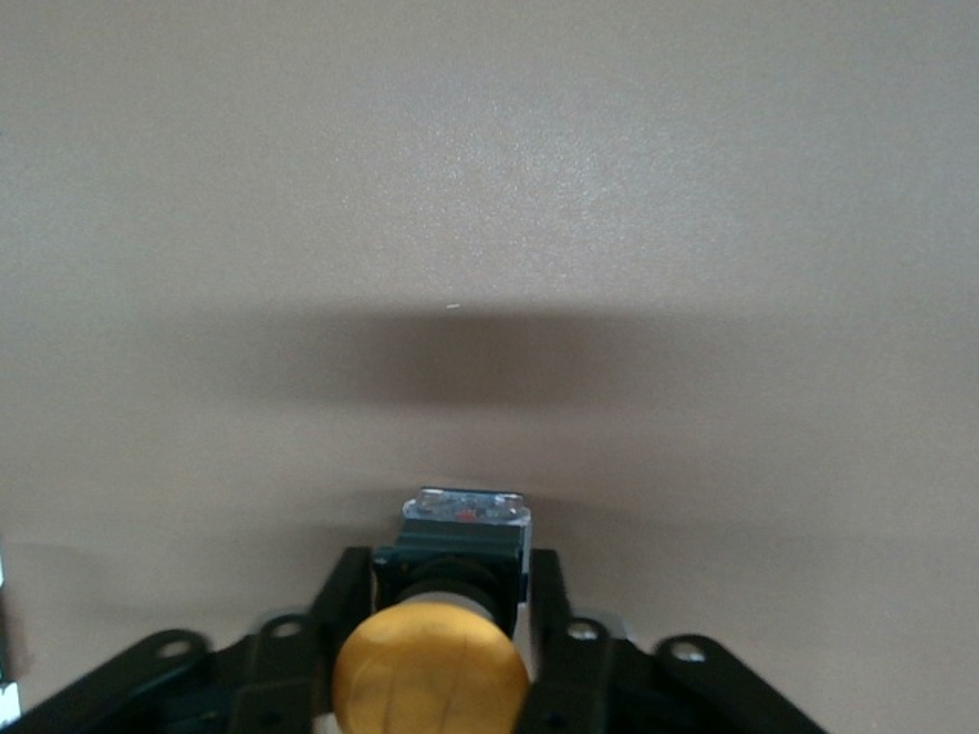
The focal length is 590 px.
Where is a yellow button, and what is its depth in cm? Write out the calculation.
Pixel: (426, 669)
Endpoints: (335, 668), (523, 668)
Size in pixels = 523 - 335 = 188 px
Actual size ≈ 3.5 cm
Distance = focal length * actual size / size in pixels = 590 * 3.5 / 188 = 11.0 cm
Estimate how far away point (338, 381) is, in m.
0.181
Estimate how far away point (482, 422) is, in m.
0.180
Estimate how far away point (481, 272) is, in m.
0.174
